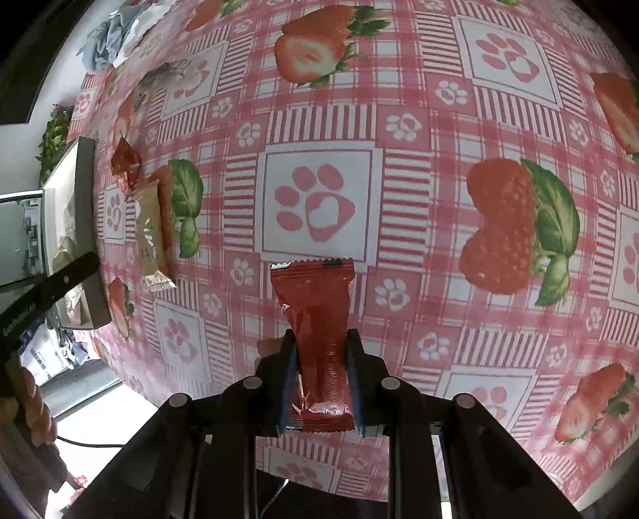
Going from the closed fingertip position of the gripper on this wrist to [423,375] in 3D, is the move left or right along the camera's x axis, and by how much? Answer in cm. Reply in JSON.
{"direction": "right", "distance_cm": 6.0}

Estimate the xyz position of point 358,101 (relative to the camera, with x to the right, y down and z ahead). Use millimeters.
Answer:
(21, -97, 114)

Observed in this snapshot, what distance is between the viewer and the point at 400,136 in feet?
0.366

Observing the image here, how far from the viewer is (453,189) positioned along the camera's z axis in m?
0.108

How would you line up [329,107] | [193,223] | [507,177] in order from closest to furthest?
[507,177] → [329,107] → [193,223]

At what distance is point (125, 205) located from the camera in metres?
0.194

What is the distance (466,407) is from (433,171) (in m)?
0.108

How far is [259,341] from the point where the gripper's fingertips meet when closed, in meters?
0.053

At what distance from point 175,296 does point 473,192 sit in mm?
224

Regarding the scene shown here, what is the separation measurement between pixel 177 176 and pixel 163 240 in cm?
5.5

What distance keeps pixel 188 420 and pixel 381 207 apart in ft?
0.409

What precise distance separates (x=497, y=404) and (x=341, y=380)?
0.369 ft

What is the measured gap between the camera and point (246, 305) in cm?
15.9

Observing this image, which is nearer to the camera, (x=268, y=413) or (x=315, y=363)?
(x=268, y=413)

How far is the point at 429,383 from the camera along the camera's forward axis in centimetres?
12.9

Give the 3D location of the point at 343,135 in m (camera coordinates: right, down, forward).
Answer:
(0.012, -0.076, 0.120)

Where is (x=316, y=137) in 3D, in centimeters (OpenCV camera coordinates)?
(-0.3, -7.7, 12.5)

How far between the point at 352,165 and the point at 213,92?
0.433ft

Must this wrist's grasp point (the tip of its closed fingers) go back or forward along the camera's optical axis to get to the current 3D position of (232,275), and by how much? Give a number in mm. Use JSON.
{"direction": "forward", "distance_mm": 29}

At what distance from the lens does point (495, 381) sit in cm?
11.5

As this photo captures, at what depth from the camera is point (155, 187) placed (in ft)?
0.550

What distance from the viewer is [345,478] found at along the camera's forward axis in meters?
0.161

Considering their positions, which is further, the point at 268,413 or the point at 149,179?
the point at 149,179

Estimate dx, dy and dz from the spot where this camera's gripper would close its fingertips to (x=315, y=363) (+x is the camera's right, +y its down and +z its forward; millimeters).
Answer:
(-4, 6, -18)

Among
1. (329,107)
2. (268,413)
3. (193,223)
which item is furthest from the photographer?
(193,223)

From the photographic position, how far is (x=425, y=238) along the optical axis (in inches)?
4.62

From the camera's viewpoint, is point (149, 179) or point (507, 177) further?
point (149, 179)
